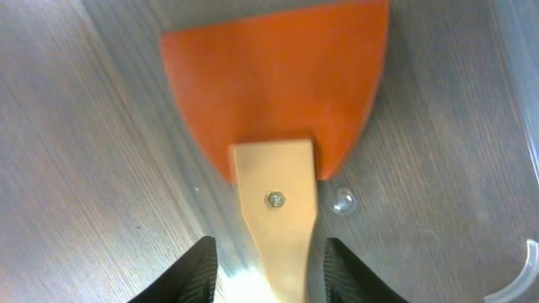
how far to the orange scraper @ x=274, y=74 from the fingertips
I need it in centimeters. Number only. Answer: 7.0
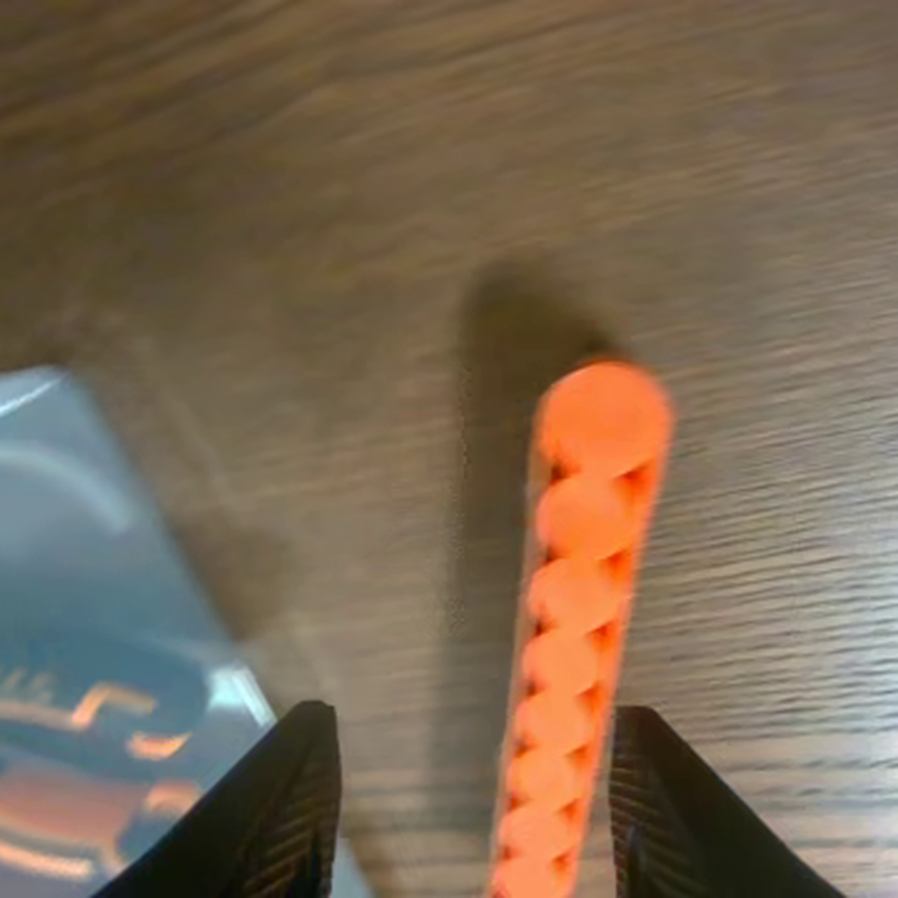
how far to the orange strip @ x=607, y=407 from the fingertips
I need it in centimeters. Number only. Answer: 5.5
